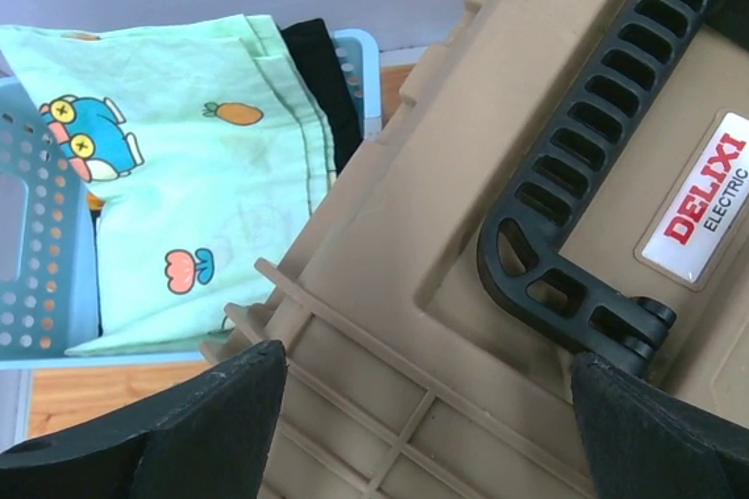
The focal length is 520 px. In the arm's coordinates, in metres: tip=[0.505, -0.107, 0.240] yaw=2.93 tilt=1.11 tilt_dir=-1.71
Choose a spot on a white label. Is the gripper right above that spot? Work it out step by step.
White label: pixel (703, 211)
Where the gripper would land: (431, 362)
Gap right in the image ≈ 0.090 m
Gap up in the image ≈ 0.053 m
Image right, in the arm's axes = (cos(yaw), sin(yaw)) = (cos(2.93), sin(2.93)) = (-0.978, 0.210)
Image up, in the arm's axes = (-sin(yaw), cos(yaw)) = (-0.210, -0.978)
Move = gap right · image right + gap up · image up = 0.090 · (-0.978, 0.210) + 0.053 · (-0.210, -0.978) = (-0.099, -0.033) m
New position = tip + move = (0.505, -0.107) + (-0.099, -0.033) = (0.406, -0.140) m
Distance to move = √((-0.099)² + (-0.033)²) = 0.104 m
Lined up (within 0.02 m)? 0.104 ≥ 0.02, so no
